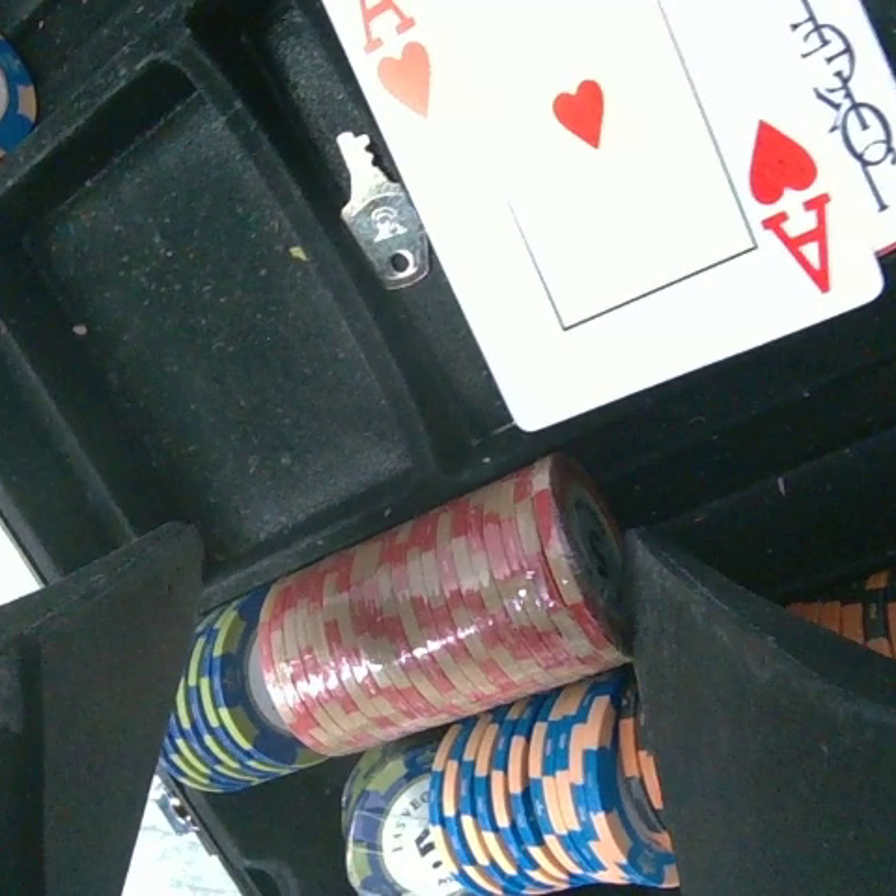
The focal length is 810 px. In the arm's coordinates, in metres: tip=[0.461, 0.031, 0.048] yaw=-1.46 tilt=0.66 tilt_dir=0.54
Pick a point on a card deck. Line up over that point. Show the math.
Card deck: at (639, 168)
Spot straight below the gripper: (405, 546)
Gap right in the picture ≈ 0.037 m
Gap up in the picture ≈ 0.066 m
Picture right, in the arm's axes = (cos(yaw), sin(yaw)) = (cos(-1.46), sin(-1.46)) = (0.111, -0.994)
Picture up, in the arm's axes = (-sin(yaw), cos(yaw)) = (0.994, 0.111)
Move = gap right × picture right + gap up × picture up = 0.037 × (0.111, -0.994) + 0.066 × (0.994, 0.111) = (0.070, -0.029) m
New position = tip + move = (0.461, 0.031) + (0.070, -0.029) = (0.531, 0.002) m
Distance to move = √(0.070² + (-0.029)²) = 0.076 m
Lined up before the move (within 0.02 m)? 0.076 ≥ 0.02, so no
